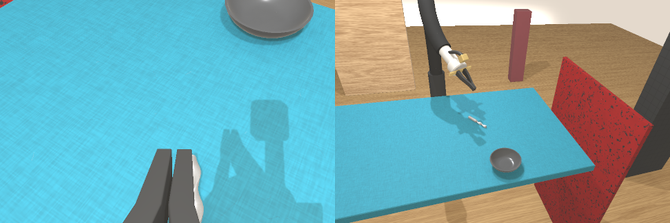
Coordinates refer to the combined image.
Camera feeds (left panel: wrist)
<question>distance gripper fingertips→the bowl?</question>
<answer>~0.340 m.</answer>
